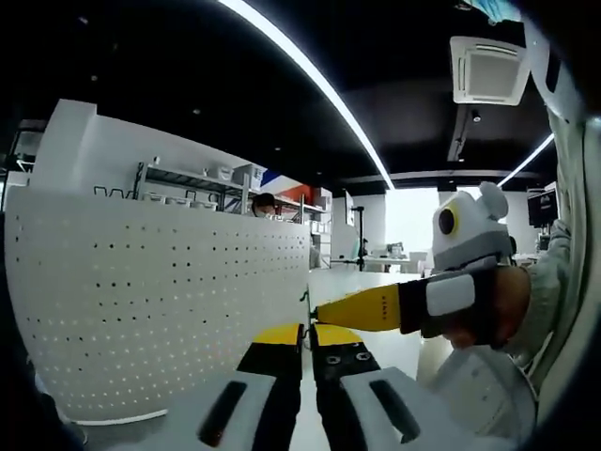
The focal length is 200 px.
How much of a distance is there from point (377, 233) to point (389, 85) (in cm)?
417.1

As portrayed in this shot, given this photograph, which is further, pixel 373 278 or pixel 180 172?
pixel 180 172

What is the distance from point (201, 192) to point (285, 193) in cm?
221.9

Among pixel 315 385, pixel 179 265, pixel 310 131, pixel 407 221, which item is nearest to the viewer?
pixel 179 265

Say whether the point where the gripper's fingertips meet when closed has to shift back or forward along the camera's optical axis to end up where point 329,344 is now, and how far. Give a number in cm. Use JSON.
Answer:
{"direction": "back", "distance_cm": 4.5}

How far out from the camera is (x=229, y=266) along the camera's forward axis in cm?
34.6

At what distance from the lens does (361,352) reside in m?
0.07

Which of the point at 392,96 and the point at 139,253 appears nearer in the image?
the point at 139,253

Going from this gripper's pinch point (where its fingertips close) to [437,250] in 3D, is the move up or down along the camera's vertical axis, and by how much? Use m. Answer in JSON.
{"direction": "up", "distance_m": 0.031}

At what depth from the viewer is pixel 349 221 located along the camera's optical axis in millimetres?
2255

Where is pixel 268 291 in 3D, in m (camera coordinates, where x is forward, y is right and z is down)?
(0.434, -0.082, 0.141)

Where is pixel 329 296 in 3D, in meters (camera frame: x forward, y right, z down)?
(1.113, 0.145, 0.388)

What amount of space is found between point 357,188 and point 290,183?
6.961ft

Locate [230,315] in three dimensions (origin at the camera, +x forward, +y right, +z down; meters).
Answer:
(0.340, -0.142, 0.164)

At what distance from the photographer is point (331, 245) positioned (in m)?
5.39

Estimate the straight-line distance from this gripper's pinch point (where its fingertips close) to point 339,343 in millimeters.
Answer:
49

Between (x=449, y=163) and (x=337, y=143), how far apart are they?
296.4 centimetres

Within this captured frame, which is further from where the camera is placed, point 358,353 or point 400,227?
point 400,227

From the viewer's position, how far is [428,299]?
0.301ft

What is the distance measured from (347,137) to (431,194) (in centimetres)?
326.6

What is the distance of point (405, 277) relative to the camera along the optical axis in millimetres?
1584

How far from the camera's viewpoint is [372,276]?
1.72 m

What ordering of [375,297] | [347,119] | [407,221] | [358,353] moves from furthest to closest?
[407,221] > [347,119] > [375,297] > [358,353]

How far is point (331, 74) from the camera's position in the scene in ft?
5.83

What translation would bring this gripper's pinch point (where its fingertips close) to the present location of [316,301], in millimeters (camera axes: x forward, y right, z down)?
(893, 70, 330)

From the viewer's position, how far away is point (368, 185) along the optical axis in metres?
5.62

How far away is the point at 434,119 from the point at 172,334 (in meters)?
3.65
